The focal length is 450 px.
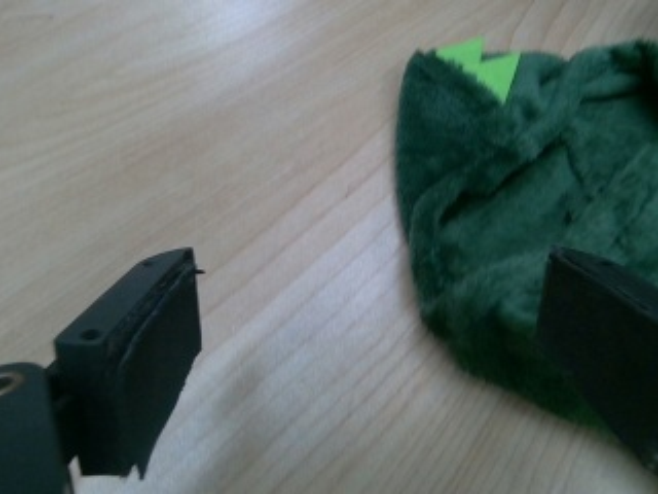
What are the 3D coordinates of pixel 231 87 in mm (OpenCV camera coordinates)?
(-42, -69, 191)

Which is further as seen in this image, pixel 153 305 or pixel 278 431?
pixel 278 431

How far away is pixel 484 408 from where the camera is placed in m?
0.14

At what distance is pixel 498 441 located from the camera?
0.14 m

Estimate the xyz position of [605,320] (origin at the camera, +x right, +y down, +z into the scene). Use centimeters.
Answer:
(4.8, 1.3, 7.7)

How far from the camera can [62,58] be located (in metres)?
0.19

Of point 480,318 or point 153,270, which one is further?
point 480,318

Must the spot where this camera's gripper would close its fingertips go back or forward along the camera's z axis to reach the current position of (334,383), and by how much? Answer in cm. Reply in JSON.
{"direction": "forward", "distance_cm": 2.7}

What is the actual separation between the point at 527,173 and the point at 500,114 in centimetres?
2.4

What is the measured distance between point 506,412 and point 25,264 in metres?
0.17

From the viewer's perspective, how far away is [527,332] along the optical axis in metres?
0.12

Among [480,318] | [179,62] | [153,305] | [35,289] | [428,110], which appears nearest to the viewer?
[153,305]

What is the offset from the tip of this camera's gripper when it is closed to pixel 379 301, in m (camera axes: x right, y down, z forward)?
(0.010, 0.011, 0.039)

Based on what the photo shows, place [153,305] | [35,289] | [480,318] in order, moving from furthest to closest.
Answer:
[35,289]
[480,318]
[153,305]

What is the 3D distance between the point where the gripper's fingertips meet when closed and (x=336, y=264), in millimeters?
45

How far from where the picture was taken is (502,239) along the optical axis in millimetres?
158

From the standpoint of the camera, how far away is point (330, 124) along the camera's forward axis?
184 millimetres

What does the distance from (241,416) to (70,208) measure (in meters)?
0.10

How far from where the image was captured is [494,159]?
0.16 meters

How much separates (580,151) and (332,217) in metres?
0.10

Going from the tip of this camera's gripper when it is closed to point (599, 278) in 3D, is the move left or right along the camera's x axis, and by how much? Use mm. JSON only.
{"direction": "right", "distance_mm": 41}

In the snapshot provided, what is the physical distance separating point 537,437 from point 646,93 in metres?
0.15

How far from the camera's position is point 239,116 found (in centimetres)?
18.4

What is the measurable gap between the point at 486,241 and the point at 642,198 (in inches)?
2.00

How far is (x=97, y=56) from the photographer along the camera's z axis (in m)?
0.20

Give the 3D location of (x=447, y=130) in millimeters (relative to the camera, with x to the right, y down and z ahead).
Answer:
(44, -44, 168)

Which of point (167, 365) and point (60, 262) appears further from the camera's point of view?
point (60, 262)
